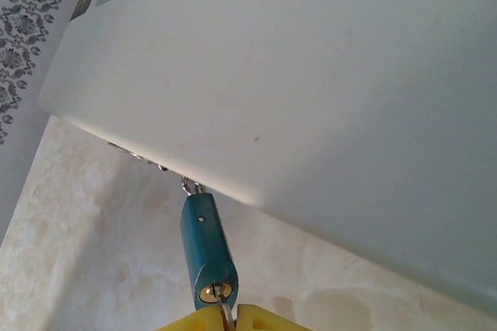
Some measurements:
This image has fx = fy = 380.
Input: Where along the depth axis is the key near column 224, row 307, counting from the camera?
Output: 8.8 cm
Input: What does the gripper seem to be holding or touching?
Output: It seems to be holding a thin metal piece that looks like a key.
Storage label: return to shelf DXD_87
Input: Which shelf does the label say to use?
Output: The label says to use shelf DXD_87.
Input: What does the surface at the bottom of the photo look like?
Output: It is a pale beige surface with a mottled, marble-like pattern.
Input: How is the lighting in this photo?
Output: The lighting is rather dim and uneven, with soft shadows across the scene.
